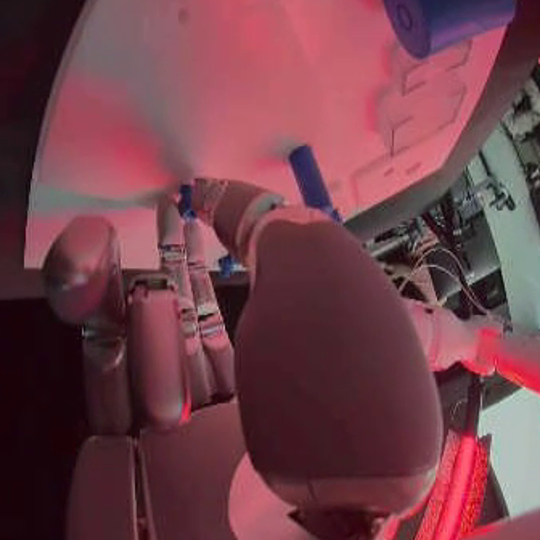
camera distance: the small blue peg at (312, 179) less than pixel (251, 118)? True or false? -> False
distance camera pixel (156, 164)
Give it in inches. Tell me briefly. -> The range from the camera to pixel (156, 164) is 4.1 in.
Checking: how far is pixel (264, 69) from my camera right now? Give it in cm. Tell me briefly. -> Pixel (264, 69) appears at a camera distance of 8.3 cm.
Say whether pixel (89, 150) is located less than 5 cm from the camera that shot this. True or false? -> False
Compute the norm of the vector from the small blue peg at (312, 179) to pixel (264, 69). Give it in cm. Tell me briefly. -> Taking depth into account, the small blue peg at (312, 179) and pixel (264, 69) are 5.9 cm apart.
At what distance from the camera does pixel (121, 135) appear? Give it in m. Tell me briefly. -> From the viewpoint of this photo, pixel (121, 135) is 0.077 m away.
